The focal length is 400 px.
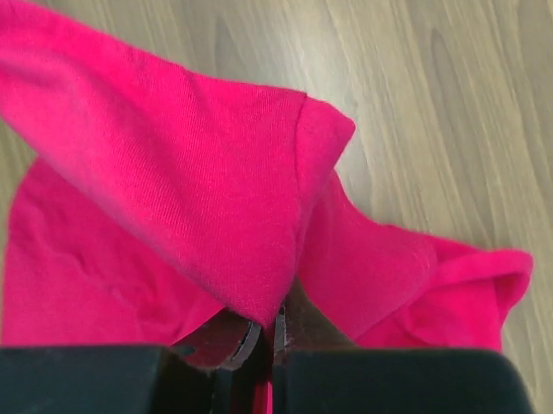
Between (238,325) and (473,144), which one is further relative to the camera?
(473,144)

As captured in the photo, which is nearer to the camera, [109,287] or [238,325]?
[238,325]

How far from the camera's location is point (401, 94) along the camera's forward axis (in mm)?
284

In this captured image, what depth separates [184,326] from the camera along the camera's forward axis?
28.5cm

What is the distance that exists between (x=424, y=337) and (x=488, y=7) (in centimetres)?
23.4

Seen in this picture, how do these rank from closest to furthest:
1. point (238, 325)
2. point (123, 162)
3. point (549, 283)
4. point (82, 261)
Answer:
point (238, 325) → point (123, 162) → point (549, 283) → point (82, 261)

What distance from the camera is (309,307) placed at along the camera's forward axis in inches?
3.93

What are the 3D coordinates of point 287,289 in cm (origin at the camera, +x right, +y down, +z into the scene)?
(0.3, 2.3, 11.3)

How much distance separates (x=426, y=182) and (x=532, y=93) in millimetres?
96

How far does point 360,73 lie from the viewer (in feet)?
0.95

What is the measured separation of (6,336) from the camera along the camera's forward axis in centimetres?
30.7

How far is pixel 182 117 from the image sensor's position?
13.5 centimetres

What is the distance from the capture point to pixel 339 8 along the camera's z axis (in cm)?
29.3

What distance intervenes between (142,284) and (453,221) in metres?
0.23

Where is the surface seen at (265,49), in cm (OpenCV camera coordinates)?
(-0.8, -11.5, 29.8)

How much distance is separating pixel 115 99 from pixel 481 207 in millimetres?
244

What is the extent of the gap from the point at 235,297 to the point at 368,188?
19.9cm

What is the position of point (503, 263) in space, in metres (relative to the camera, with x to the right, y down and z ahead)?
(0.145, 0.036, 0.246)

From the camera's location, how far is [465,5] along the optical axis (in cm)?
28.2

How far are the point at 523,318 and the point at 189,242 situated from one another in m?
0.26

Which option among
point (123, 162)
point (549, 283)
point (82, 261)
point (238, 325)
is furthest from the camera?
point (82, 261)

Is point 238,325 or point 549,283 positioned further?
point 549,283

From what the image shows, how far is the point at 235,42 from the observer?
30.1 cm
